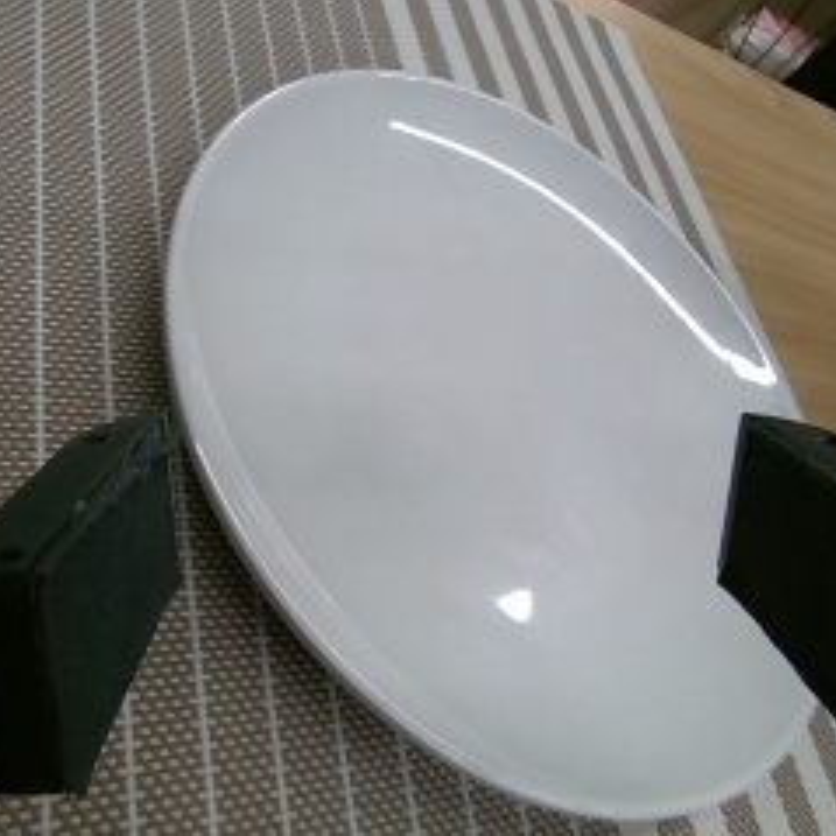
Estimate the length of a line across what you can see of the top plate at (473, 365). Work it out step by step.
Actual size ≈ 18.7 cm
Opposite edges: (221, 137), (778, 756)
Apparent size = √((778 - 221)² + (756 - 137)²) = 833 px
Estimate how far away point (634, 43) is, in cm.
37.1
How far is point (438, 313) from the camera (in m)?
0.21
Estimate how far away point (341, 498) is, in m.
0.17
